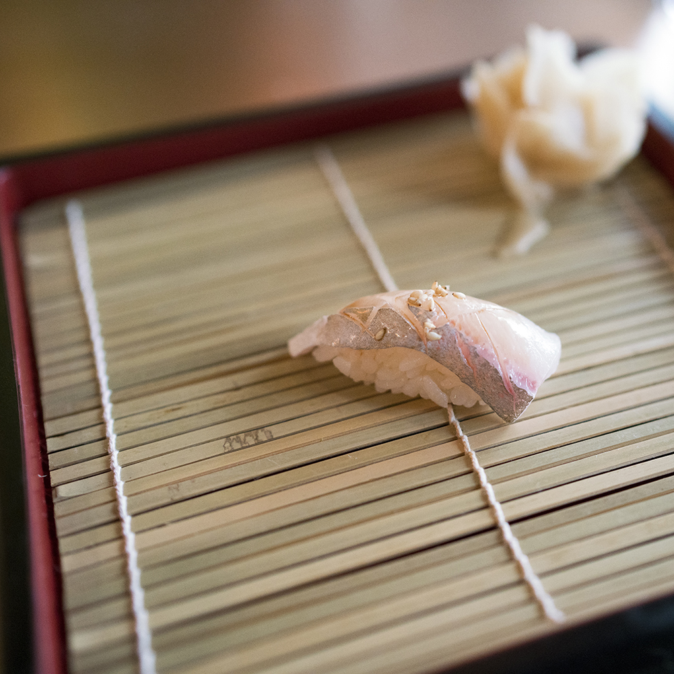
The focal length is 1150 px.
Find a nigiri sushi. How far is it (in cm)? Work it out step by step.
Pixel: (436, 348)
Edge pixels: (291, 338), (555, 364)
Size in the image = √((555 − 291)² + (364 − 338)²) = 265 px
Physical size ≈ 6.5 cm
Depth = focal length × physical size / size in the image = 1150 × 6.5 / 265 = 28.2 cm
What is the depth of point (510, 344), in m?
0.277
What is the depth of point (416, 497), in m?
0.267
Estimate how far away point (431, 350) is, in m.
0.277
